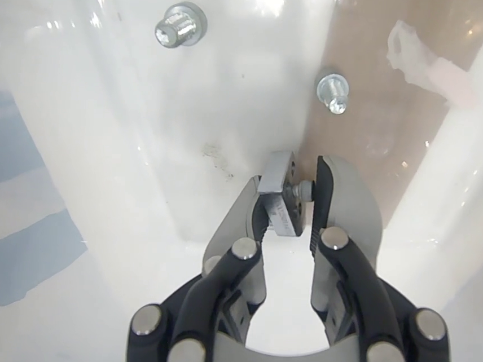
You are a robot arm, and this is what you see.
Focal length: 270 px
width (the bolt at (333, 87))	0.012 m
